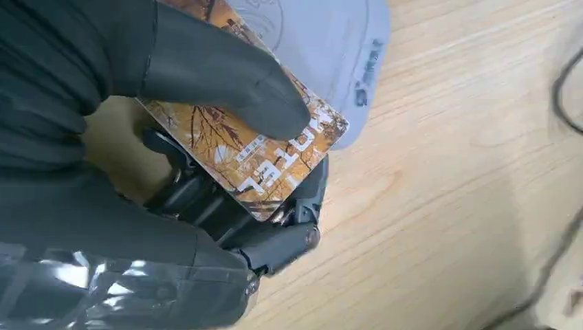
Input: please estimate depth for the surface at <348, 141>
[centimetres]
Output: 20.3 centimetres
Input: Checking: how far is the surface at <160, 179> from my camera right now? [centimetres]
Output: 17.9 centimetres
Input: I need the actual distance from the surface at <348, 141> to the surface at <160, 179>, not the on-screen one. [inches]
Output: 4.8 inches
